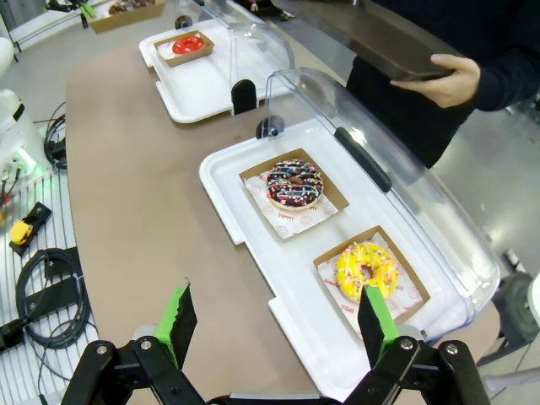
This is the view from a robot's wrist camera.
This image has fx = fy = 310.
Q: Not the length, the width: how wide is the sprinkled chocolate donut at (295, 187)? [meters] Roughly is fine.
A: 0.09 meters.
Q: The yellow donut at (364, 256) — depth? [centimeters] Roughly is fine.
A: 43 centimeters.
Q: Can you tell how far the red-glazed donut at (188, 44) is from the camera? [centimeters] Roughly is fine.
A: 73 centimeters.
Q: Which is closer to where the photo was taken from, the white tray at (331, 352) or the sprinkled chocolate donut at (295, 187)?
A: The white tray.
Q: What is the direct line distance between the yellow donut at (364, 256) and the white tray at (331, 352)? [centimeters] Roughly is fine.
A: 15 centimeters.
